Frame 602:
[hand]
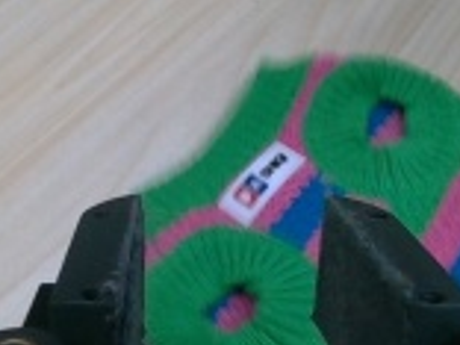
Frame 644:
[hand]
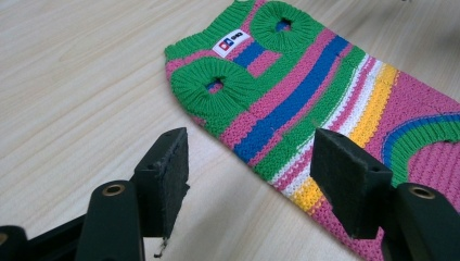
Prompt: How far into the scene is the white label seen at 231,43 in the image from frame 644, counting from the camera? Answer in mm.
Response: about 206 mm

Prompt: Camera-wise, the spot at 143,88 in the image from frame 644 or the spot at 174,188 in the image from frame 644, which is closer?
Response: the spot at 174,188 in the image from frame 644

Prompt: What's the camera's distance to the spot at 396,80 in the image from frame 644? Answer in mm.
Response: about 203 mm

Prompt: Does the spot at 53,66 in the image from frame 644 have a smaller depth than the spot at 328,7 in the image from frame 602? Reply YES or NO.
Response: YES

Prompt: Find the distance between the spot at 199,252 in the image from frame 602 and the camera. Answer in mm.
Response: about 221 mm

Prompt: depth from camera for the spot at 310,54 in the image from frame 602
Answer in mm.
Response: about 294 mm

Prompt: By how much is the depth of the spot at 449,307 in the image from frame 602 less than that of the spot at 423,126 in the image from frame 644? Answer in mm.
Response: 107 mm

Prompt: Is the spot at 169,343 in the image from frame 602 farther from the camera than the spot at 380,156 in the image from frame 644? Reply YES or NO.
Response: YES

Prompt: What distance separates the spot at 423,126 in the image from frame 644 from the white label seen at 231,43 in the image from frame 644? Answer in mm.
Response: about 168 mm

